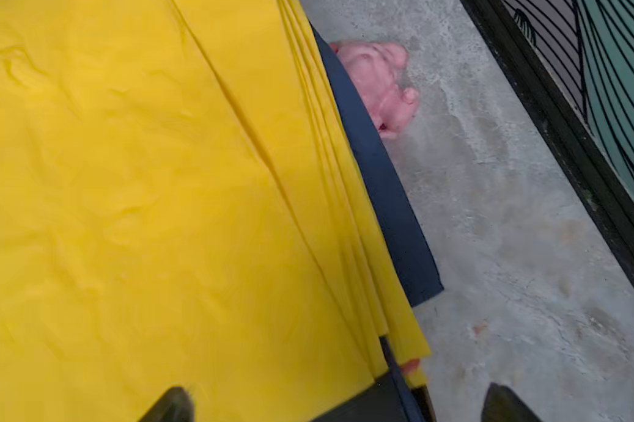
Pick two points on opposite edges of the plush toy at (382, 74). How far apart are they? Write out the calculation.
True size ≈ 5.0 cm
Edge pixels: (365, 41), (408, 121)
Size in pixels = √((408 - 365)² + (121 - 41)²) = 91 px
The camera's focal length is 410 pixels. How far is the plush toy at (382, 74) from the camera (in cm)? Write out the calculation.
Depth = focal length × true size / size in pixels = 410 × 5.0 / 91 = 22.5 cm
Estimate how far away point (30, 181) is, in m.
0.18
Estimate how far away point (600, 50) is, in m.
0.30
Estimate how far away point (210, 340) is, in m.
0.17
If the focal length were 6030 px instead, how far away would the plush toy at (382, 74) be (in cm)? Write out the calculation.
Depth = focal length × true size / size in pixels = 6030 × 5.0 / 91 = 331.3 cm
